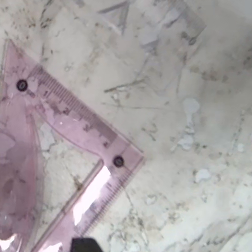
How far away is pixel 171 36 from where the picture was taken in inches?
5.06

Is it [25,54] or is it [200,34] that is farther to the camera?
[200,34]

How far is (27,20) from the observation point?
0.105m

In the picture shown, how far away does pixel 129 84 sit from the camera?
4.97 inches

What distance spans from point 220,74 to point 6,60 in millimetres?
84

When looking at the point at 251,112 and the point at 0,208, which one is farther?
the point at 251,112

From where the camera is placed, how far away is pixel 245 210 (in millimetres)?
158

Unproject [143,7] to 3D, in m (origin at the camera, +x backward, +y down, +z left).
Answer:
(-0.122, -0.042, -0.006)

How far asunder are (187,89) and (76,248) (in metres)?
0.072

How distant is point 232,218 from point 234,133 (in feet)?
0.110

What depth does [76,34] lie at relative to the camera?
0.373ft

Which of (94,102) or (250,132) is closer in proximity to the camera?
(94,102)

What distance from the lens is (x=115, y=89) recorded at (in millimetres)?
124

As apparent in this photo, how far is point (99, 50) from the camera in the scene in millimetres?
119

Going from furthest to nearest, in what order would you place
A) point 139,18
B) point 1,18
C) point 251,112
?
point 251,112, point 139,18, point 1,18

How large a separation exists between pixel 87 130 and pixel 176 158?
38 millimetres

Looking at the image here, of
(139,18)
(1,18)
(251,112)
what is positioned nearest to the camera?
(1,18)

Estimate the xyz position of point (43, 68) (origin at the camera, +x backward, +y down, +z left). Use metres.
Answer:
(-0.111, -0.019, 0.030)

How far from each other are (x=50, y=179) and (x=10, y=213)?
0.77 inches

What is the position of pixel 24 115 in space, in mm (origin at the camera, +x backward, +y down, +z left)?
(-112, -3, 37)

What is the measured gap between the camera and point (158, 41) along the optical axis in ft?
0.417

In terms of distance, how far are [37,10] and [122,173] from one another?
2.66 inches

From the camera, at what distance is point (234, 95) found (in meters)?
0.145
